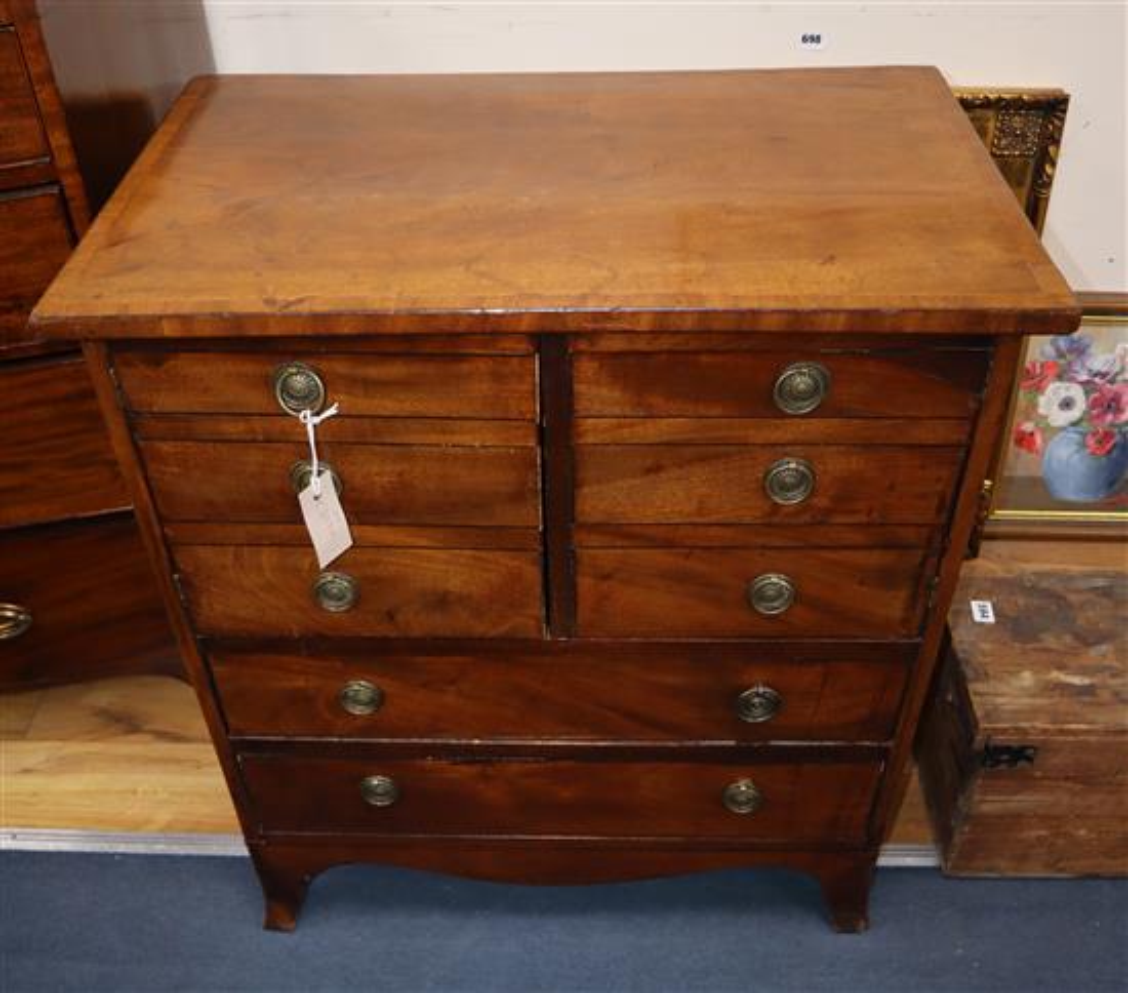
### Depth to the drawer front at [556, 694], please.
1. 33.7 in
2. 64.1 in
2

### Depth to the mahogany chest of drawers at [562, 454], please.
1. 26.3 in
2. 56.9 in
2

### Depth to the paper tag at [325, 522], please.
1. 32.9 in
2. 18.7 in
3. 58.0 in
3

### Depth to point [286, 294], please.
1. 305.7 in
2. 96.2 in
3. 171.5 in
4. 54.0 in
4

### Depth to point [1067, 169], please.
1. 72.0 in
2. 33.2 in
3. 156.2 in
1

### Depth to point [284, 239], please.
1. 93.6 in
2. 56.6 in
2

